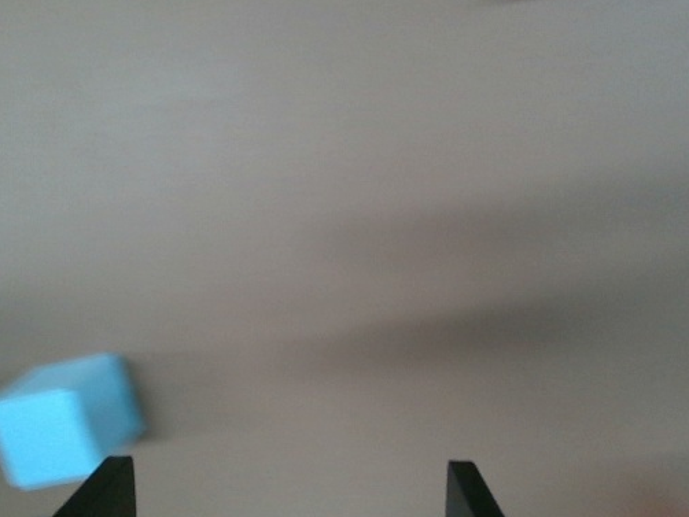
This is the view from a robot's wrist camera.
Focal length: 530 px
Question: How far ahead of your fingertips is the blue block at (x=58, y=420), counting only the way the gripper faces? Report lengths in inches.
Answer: 6.3 inches

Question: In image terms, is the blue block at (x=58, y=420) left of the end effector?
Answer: Yes

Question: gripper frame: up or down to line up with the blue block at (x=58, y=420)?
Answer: Down

